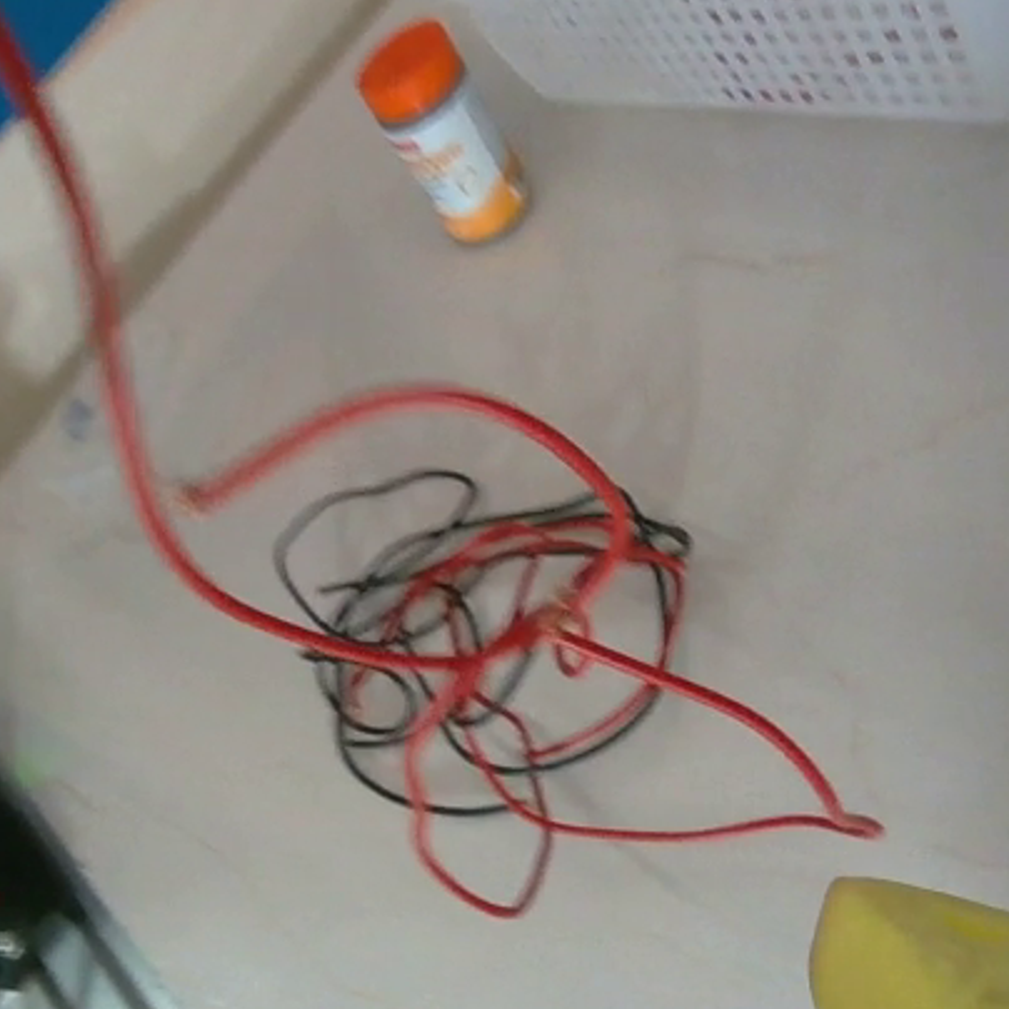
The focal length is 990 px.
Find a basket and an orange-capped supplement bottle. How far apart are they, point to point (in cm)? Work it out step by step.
Basket: pixel (895, 46), depth ≈ 37.6 cm
Orange-capped supplement bottle: pixel (418, 91), depth ≈ 47.5 cm
Gap across the image ≈ 18.1 cm
Depth gap = 47.5 − 37.6 = 9.9 cm
Distance = √(gap across the image² + depth gap²) = √(18.1² + 9.9²) = 20.6 cm
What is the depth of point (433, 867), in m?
0.38
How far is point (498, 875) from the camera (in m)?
0.36
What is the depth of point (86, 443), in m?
0.68
